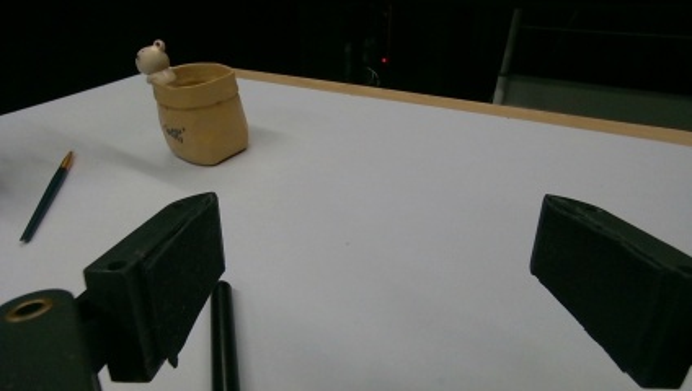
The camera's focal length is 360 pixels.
What distance is point <234, 342> from the camera at?
1. 11.9 inches
2. 20.7 inches
3. 6.9 inches
4. 35.9 inches
-> 3
distance point <136, 114> and point <403, 290>
1. 9.5 inches
2. 17.0 inches
-> 2
Which of these is closer to the viewer: point <263, 308> or point <420, 220>?
1. point <263, 308>
2. point <420, 220>
-> 1
Point <420, 220> and point <234, 342>: distance?
1. 5.7 inches
2. 3.7 inches
-> 1
Need the closer of point <211, 116> and point <503, 35> to the camera.
1. point <503, 35>
2. point <211, 116>
-> 2
So how far is point <211, 116> from point <263, 308>?
1. 3.5 inches
2. 7.5 inches
3. 1.7 inches
-> 2
Point <403, 290>: more than 5 inches from the lens or not?
1. Yes
2. No
-> 1
